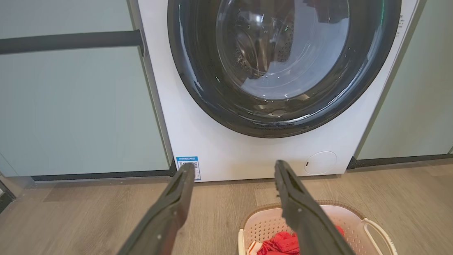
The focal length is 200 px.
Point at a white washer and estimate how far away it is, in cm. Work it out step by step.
Position in the image: (273, 67)
Edge pixels: (158, 90), (382, 90)
Span in pixels = 382 - 158 = 224 px
Real span: about 60.6 cm
Distance = focal length * real span / span in pixels = 200 * 60.6 / 224 = 54.1 cm
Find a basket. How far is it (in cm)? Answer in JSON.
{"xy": [264, 223], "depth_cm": 50.9}
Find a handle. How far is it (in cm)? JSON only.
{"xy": [366, 220], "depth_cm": 44.1}
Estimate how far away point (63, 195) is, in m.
0.70
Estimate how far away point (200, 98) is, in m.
0.49
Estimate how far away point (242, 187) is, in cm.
72.6
